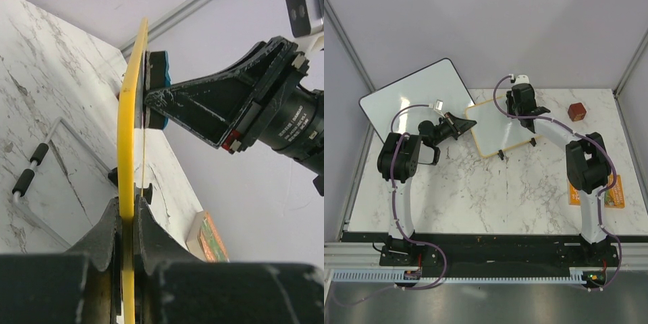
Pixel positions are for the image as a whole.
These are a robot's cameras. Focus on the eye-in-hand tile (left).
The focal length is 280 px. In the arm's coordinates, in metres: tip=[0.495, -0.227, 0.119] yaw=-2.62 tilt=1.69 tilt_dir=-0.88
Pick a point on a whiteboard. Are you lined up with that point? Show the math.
Whiteboard: pixel (127, 138)
Where the gripper would land if lowered straight down: (2, 269)
Error right in the image: about -0.045 m (measured parallel to the ground, though from here the point appears right of the landing spot)
Error up in the image: about -0.024 m (measured parallel to the ground, though from here the point appears above the landing spot)
Image right, in the arm's axes = (cos(yaw), sin(yaw)) = (cos(-2.62), sin(-2.62)) = (-0.867, -0.498)
Image up, in the arm's axes = (-sin(yaw), cos(yaw)) = (0.498, -0.867)
Move = error right * image right + error up * image up = -0.045 * (-0.867, -0.498) + (-0.024) * (0.498, -0.867) = (0.027, 0.043) m
New position = tip + move = (0.495, -0.227) + (0.027, 0.043) = (0.522, -0.184) m
Length of the move = sqrt(0.027^2 + 0.043^2) = 0.051 m
Lined up (within 0.02 m)? 0.051 >= 0.02, so no
